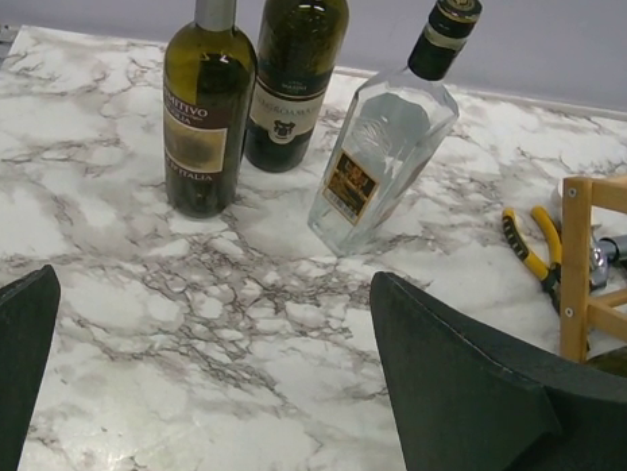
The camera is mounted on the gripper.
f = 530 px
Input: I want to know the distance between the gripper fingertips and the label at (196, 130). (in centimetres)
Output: 29.4cm.
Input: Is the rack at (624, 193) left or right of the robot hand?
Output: Right.
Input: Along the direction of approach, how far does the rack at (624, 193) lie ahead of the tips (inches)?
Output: 7.0in.
